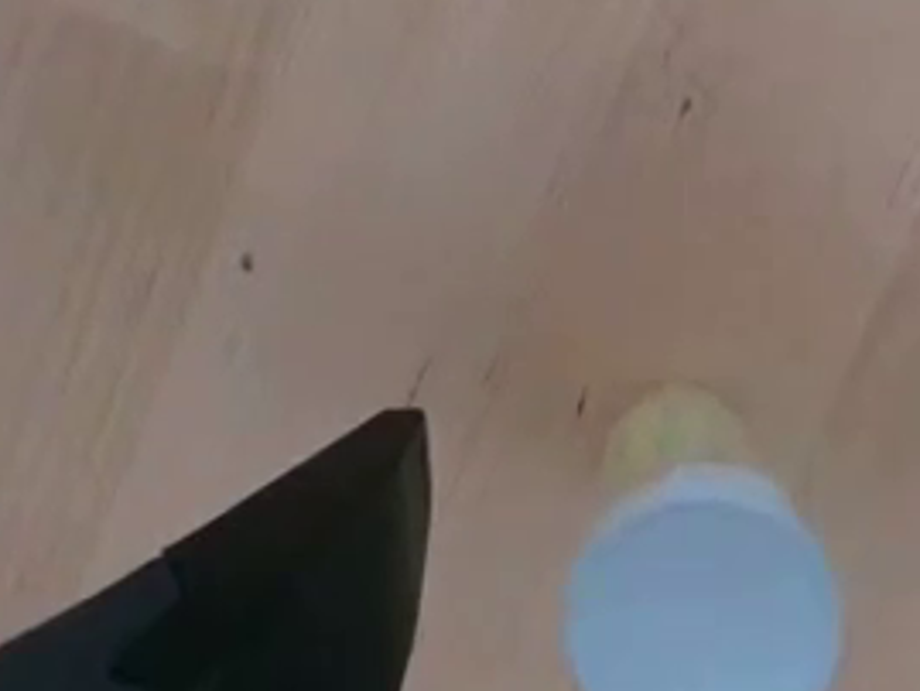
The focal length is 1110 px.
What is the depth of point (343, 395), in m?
0.168
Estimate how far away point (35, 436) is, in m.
0.170
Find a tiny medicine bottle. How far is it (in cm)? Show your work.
Pixel: (702, 590)
Endpoints: (570, 666), (794, 509)
Size in the image = sqrt((794 - 570)**2 + (666 - 509)**2) = 274 px
True size ~ 2.6 cm
Distance from the camera = focal length * true size / size in the image = 1110 * 2.6 / 274 = 10.5 cm
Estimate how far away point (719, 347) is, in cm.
16.4
